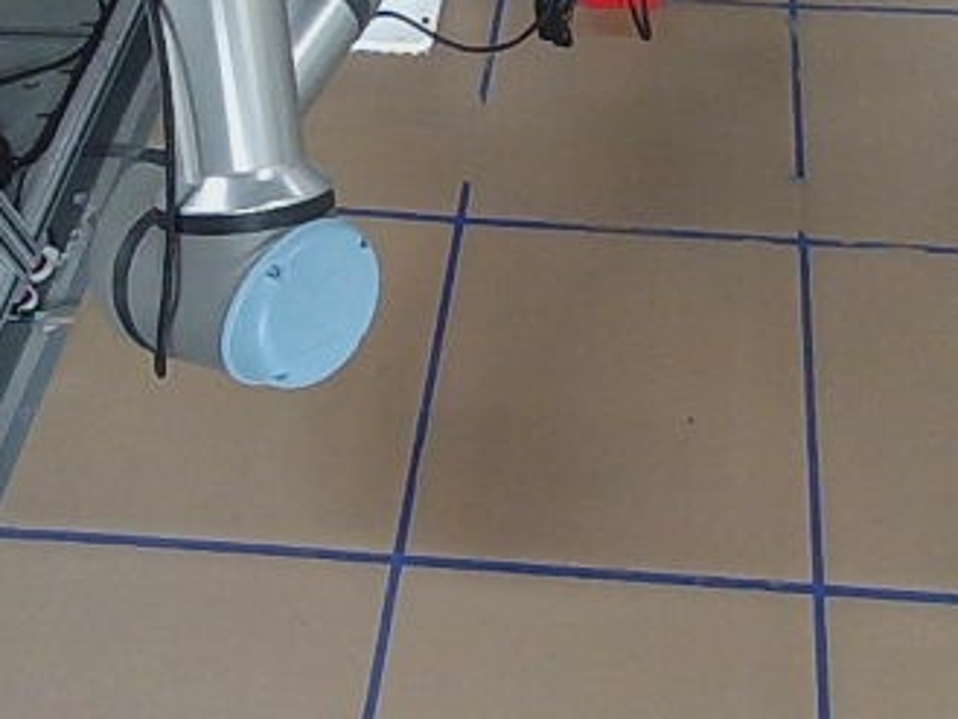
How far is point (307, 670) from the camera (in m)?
0.964
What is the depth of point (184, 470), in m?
1.076
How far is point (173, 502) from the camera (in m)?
1.058
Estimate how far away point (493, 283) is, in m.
1.203
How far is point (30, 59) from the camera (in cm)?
242.6
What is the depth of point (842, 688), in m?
0.957
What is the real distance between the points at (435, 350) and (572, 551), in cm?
26.7
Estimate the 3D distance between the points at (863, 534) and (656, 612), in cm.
21.4
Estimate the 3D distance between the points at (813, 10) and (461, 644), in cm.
94.1
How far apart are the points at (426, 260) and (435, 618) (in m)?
0.405
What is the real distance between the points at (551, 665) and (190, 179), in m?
0.548
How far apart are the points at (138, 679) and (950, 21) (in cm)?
122.7
